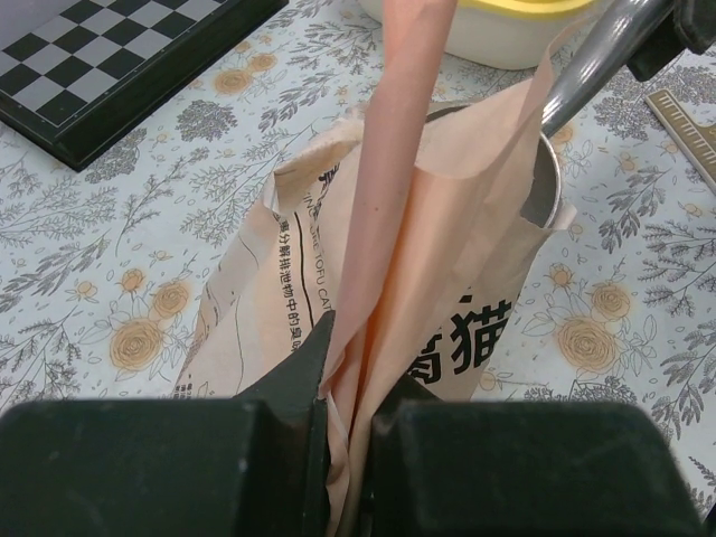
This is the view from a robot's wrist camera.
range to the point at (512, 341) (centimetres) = 31
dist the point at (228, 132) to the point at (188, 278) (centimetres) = 16
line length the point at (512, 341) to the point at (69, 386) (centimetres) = 32
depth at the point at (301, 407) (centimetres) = 7
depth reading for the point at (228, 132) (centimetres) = 42
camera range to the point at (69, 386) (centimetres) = 31
